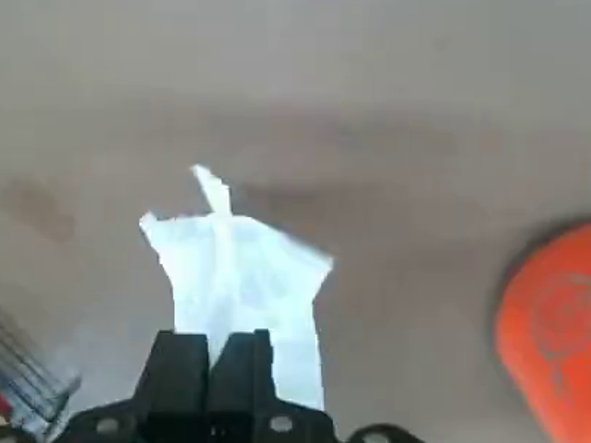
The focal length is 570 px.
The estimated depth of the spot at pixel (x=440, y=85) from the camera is 45 centimeters.
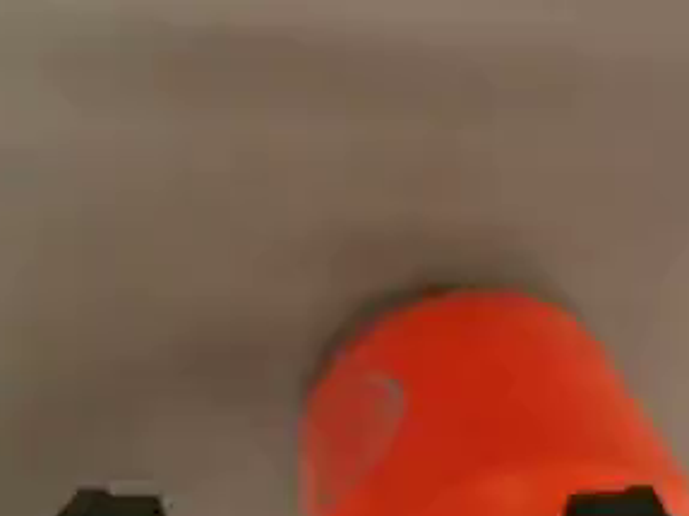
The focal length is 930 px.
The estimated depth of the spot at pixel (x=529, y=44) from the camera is 45 centimeters.
